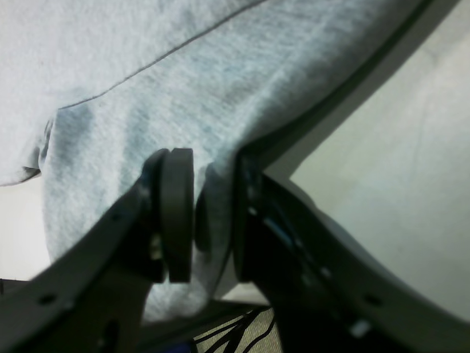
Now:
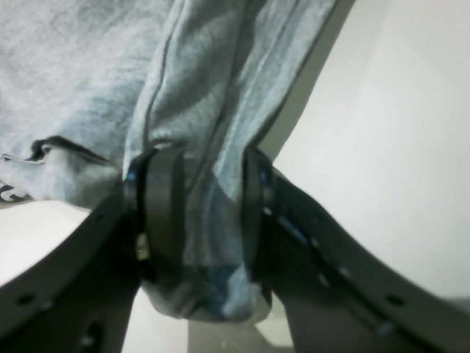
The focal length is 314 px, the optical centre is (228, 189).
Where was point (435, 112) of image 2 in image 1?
out of view
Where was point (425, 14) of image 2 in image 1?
out of view
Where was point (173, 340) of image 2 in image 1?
out of view
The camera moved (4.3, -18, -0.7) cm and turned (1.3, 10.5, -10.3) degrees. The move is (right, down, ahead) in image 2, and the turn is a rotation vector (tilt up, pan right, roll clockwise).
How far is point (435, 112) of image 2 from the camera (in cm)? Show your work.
Match in image 1: out of view, so can't triangulate
Depth by eye ≈ 8.9 cm
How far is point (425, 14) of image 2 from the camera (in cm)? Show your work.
Match in image 1: out of view, so can't triangulate
Depth by eye ≈ 9.3 cm
